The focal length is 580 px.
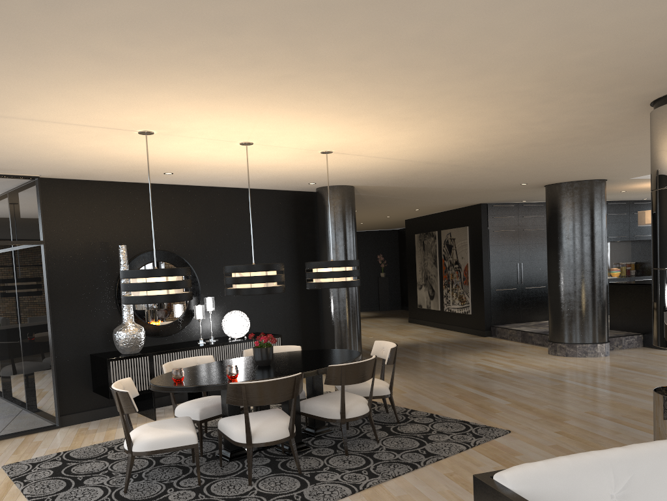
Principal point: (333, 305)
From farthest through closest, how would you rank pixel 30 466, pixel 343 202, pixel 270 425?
1. pixel 343 202
2. pixel 30 466
3. pixel 270 425

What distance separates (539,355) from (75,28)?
8.41m

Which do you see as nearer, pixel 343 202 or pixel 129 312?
pixel 129 312

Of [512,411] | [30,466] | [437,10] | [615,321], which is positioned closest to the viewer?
[437,10]

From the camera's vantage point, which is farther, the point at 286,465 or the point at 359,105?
the point at 286,465

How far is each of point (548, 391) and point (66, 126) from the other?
5.75 metres

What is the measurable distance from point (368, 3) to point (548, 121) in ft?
9.41

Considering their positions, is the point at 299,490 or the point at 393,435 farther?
the point at 393,435

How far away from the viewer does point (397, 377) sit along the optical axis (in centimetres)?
819

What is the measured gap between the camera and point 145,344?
22.8ft

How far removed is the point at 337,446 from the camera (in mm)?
5160

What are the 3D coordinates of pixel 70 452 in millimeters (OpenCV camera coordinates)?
(-2465, 1371, 5379)

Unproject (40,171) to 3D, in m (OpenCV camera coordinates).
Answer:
(-2.98, -1.37, 5.85)

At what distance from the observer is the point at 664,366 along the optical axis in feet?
26.2

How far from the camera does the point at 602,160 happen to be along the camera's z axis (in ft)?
22.8

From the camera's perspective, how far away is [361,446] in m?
5.13

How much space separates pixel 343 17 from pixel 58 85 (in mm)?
1761

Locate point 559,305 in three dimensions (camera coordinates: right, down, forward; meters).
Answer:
(3.60, 0.00, 9.14)

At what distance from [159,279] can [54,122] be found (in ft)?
4.29

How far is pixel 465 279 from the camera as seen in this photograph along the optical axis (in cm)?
1240

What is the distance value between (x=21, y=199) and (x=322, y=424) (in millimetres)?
3943

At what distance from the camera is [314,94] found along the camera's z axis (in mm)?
3696

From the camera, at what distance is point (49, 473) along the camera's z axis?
4.81m
